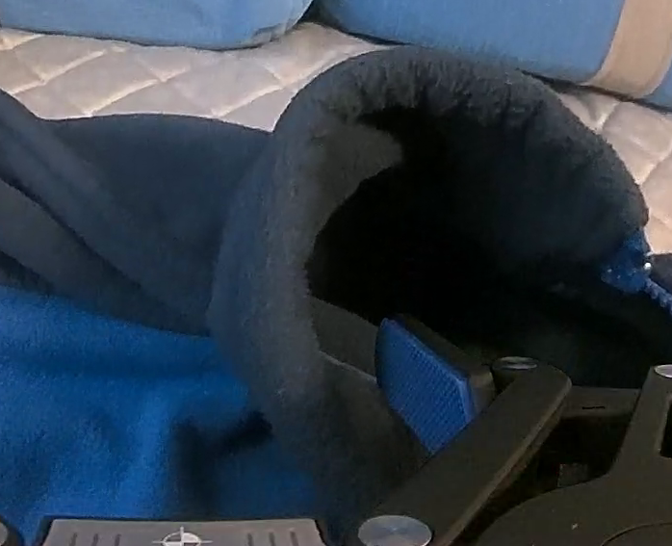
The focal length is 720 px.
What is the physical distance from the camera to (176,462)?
7.07 inches

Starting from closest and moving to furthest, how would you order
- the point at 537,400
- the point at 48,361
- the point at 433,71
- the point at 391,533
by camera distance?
the point at 391,533, the point at 537,400, the point at 433,71, the point at 48,361

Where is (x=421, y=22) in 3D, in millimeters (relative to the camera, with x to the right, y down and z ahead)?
(50, -134, 372)

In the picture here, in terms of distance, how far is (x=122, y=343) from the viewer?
0.201 meters

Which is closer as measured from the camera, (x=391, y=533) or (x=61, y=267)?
(x=391, y=533)

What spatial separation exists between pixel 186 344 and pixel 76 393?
35mm

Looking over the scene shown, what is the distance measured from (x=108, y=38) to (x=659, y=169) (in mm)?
313

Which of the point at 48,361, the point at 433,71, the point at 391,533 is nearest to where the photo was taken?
the point at 391,533

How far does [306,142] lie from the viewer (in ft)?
0.424

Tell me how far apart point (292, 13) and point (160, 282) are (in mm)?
209

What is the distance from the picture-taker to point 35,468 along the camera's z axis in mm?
169

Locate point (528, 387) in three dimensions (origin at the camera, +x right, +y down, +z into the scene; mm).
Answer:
(27, 17, 98)

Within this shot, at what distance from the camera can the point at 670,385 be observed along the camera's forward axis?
0.096m

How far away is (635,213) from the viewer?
0.512 feet

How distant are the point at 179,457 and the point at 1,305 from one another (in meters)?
0.072

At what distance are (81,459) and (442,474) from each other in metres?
0.125

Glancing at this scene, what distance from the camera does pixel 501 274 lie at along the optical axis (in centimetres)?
18.6

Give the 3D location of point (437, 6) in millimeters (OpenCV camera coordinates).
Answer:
(59, -141, 366)

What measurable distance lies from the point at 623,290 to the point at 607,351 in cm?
2.4

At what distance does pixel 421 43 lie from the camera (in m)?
0.384

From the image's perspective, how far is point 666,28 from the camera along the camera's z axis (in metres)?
0.371

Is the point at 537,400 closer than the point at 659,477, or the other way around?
the point at 659,477

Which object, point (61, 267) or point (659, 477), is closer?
point (659, 477)
